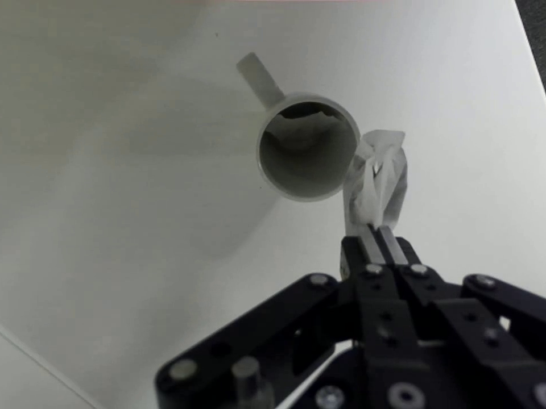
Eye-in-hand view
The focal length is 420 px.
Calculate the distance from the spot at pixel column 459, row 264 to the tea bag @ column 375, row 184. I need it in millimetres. 321 millimetres
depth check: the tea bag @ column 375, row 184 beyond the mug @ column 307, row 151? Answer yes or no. no
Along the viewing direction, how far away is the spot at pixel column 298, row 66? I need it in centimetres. 35.6 centimetres
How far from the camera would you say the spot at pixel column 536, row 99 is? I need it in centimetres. 36.9 centimetres
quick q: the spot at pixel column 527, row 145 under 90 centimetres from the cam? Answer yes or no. yes
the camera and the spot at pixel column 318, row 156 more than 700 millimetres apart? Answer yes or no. no
